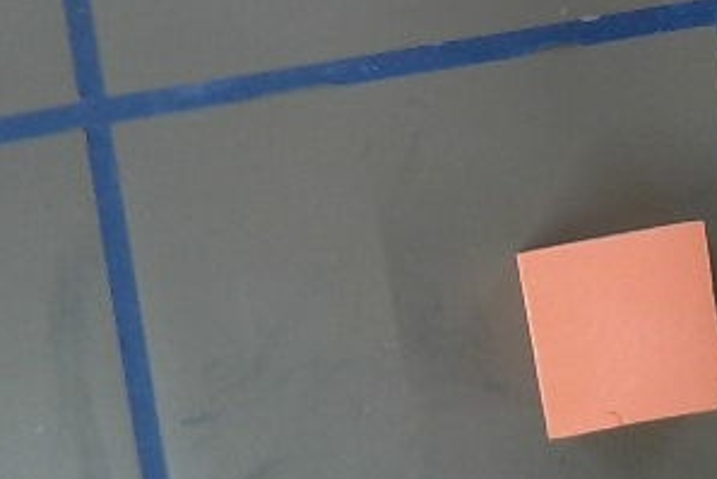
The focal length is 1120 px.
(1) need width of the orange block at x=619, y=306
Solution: ~61 millimeters.
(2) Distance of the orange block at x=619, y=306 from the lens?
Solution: ~367 millimeters.
